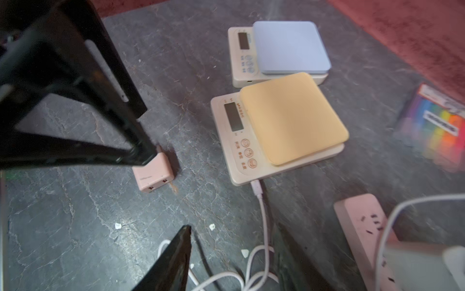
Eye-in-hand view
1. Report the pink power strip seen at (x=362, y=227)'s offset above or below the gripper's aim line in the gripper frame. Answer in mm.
Down by 77 mm
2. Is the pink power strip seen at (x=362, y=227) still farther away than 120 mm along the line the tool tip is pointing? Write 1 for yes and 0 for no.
0
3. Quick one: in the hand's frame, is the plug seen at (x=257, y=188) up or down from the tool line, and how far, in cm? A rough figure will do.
Down by 5 cm
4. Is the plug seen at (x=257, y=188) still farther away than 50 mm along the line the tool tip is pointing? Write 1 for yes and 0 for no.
1
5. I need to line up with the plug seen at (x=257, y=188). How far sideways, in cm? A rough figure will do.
Right by 3 cm
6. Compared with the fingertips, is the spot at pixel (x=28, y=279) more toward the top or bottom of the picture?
Bottom
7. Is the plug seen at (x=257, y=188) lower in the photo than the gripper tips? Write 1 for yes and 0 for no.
0
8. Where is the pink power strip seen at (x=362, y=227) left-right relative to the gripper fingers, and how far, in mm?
Right by 152 mm
